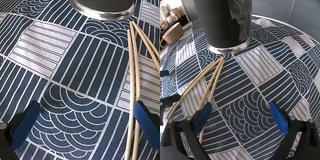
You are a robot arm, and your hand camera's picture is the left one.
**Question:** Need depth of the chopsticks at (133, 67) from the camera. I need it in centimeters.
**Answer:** 13.1 cm

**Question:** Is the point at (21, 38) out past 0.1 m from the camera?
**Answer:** yes

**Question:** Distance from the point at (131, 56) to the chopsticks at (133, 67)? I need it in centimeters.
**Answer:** 1.3 cm

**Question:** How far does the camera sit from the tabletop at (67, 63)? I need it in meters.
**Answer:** 0.133 m

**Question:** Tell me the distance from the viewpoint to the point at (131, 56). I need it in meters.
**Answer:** 0.132 m

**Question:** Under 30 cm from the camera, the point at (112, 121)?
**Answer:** yes

